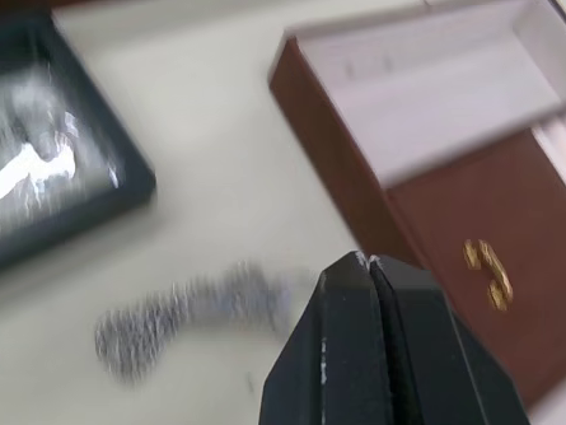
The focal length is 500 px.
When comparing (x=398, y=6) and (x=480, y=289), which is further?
(x=398, y=6)

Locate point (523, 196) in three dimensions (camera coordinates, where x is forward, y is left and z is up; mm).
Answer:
(180, -90, 6)

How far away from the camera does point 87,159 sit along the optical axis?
0.538 feet

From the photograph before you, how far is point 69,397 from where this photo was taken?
0.447 feet

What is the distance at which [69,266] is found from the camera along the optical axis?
150 millimetres

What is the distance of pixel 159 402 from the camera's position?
5.56 inches

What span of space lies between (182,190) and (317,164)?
0.050m

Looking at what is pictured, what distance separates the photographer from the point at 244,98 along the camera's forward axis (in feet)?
0.633

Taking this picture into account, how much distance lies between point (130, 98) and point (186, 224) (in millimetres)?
50

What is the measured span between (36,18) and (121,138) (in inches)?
1.80

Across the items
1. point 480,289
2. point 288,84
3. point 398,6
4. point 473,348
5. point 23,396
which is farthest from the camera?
point 398,6

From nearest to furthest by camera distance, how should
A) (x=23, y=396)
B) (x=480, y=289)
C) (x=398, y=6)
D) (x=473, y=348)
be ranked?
(x=473, y=348) < (x=23, y=396) < (x=480, y=289) < (x=398, y=6)

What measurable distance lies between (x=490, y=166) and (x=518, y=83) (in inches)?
3.39

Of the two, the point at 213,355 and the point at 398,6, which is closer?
the point at 213,355

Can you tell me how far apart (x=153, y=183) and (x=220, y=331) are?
4.9 cm

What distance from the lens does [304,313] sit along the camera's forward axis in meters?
0.077

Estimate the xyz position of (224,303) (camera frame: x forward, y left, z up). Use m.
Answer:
(0.156, 0.018, -0.028)

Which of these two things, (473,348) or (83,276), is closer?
(473,348)

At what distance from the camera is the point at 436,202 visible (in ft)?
0.539

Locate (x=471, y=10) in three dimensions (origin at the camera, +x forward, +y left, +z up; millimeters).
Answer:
(216, -84, 90)

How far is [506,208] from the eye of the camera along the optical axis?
0.571 feet

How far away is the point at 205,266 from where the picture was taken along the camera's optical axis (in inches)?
6.32

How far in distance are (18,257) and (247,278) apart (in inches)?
2.54
